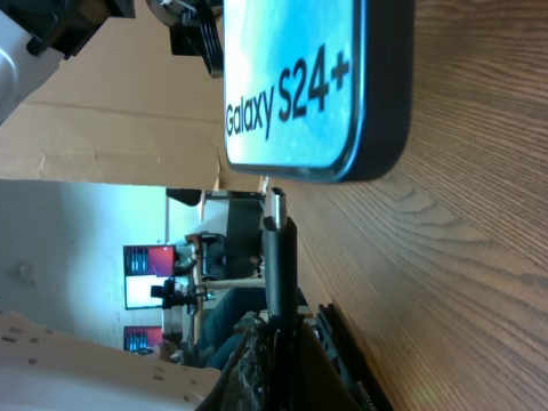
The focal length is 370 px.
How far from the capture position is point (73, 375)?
0.258 meters

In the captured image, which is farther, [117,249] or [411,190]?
[117,249]

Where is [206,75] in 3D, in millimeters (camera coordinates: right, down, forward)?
(-129, -247, 711)

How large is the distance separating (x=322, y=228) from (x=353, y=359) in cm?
17.8

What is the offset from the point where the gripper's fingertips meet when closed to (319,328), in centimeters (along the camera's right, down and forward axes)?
(5.4, 12.4, 38.1)

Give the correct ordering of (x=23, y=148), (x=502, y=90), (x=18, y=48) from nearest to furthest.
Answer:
1. (x=18, y=48)
2. (x=502, y=90)
3. (x=23, y=148)

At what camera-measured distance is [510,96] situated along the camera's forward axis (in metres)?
0.231

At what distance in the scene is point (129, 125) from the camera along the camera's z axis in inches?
27.92

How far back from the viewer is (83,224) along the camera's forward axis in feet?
11.274

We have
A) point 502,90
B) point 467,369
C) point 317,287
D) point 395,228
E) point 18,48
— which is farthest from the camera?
point 317,287

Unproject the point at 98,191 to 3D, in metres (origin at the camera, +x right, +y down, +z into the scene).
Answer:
(-1.571, -0.128, 3.392)

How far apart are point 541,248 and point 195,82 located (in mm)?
642

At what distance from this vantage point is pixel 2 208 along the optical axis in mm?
3275

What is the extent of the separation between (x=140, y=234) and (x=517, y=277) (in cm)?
361.6

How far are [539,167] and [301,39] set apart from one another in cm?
21.9

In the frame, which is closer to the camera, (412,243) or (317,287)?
(412,243)

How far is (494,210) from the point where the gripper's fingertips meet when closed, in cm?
20.6

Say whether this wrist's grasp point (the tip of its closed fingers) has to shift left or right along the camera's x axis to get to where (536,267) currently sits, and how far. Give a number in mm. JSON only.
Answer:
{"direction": "right", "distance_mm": 151}

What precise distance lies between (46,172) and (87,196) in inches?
116.36

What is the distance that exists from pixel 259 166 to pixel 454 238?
9.70 inches

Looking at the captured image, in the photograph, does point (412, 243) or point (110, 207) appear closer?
point (412, 243)

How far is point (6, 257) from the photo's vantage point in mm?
3390

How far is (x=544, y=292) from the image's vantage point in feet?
0.677

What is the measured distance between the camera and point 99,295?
3.617 metres

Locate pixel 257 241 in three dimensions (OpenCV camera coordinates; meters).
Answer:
(-0.147, 0.329, 3.415)

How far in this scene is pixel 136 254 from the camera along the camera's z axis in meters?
2.252

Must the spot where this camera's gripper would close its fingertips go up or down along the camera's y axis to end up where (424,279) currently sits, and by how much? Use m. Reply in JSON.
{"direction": "down", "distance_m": 0.028}
